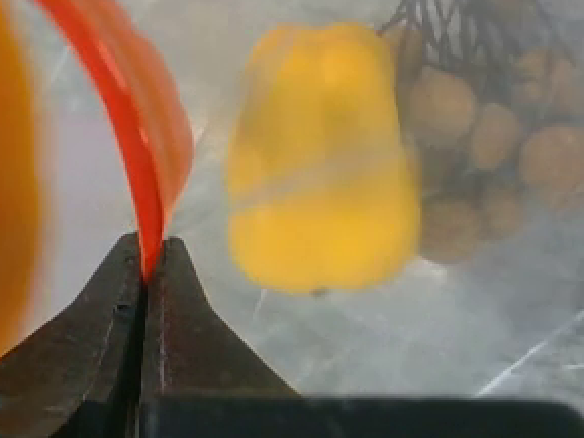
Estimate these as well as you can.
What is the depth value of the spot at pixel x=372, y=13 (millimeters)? 364 mm
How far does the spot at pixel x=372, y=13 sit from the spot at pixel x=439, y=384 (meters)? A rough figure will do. 0.18 m
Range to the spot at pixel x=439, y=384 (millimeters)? 392 mm
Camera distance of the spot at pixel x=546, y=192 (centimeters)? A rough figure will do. 36 cm
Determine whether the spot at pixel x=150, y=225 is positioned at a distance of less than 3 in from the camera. No
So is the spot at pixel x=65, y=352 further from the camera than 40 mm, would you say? Yes
